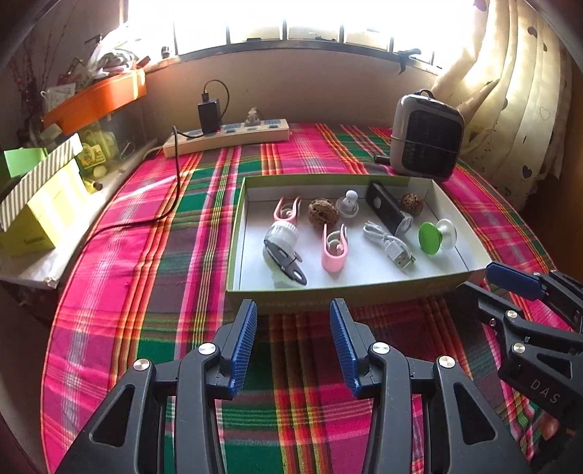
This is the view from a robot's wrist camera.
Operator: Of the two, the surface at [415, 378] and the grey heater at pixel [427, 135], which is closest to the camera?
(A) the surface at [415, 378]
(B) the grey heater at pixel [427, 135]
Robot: (A)
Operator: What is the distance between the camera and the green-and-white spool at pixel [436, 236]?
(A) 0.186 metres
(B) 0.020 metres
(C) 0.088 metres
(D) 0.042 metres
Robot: (A)
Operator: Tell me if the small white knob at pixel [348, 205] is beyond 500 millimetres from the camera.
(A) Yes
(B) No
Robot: (B)
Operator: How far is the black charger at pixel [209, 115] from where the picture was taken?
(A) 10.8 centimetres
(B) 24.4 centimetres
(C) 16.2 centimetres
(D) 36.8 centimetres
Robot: (D)
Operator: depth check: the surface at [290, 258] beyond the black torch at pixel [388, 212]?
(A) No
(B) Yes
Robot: (A)
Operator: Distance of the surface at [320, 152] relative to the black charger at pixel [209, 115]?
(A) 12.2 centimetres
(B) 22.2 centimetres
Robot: (B)
